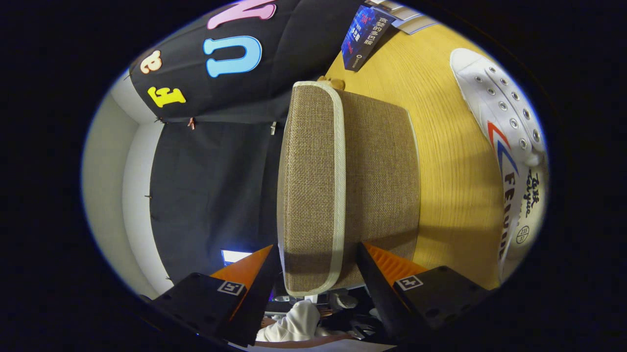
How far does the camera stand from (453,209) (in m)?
0.13

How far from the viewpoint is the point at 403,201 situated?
0.555 feet

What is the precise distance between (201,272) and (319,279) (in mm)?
1327

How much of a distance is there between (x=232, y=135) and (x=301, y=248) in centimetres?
120.1

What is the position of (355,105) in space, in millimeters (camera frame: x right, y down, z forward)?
(42, -98, 158)

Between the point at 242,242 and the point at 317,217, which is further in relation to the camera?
the point at 242,242

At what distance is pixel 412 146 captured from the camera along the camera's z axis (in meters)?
0.19

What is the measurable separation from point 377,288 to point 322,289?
0.228 feet

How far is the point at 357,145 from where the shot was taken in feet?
0.50

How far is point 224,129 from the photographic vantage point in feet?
3.37

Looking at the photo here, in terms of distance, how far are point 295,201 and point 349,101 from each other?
0.438 feet

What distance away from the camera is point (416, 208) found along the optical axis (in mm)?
177

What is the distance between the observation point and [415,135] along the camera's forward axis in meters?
0.20

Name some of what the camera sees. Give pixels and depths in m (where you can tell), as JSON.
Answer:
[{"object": "brown woven storage box", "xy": [382, 176], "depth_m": 0.161}, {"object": "dark blue booklet", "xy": [362, 36]}, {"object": "wooden table", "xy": [450, 195], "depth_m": 0.138}, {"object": "white canvas shoe", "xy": [509, 146]}]

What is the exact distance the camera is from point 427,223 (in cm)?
16.6

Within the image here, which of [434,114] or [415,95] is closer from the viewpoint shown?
[434,114]

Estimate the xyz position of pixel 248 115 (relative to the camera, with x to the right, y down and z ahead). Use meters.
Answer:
(-0.518, -0.577, 1.024)

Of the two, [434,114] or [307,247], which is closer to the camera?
[307,247]
